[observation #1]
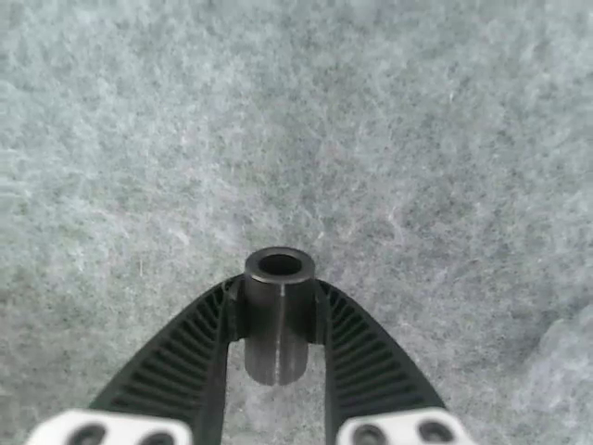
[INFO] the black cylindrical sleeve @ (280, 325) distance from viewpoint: 109 millimeters.
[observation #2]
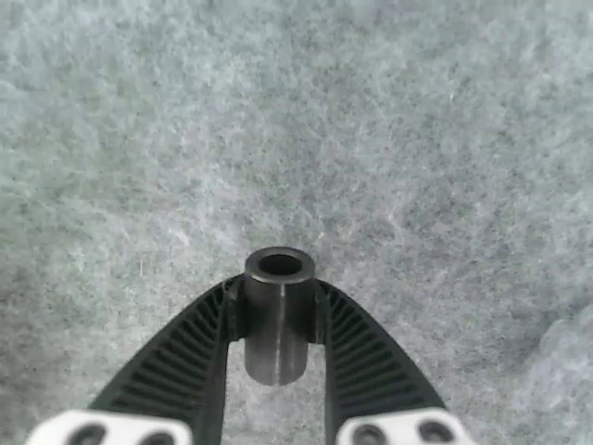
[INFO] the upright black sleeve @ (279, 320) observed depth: 109 millimeters.
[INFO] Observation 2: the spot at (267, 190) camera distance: 133 millimeters.
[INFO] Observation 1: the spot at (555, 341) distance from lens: 130 millimeters.
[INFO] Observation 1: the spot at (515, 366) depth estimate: 138 millimeters.
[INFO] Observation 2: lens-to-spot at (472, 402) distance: 141 millimeters.
